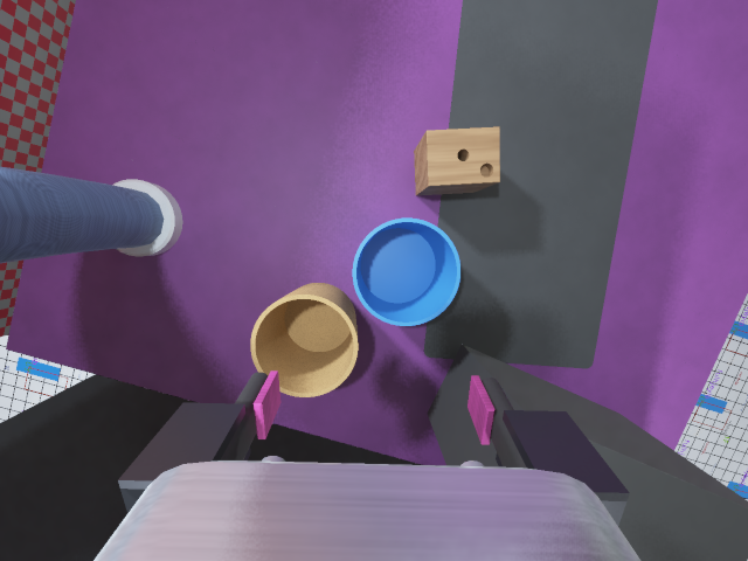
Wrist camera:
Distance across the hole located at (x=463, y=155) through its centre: 12 mm
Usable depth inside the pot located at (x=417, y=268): 83 mm
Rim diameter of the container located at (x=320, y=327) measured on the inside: 95 mm
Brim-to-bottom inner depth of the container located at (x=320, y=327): 108 mm
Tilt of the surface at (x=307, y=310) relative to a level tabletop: 0°
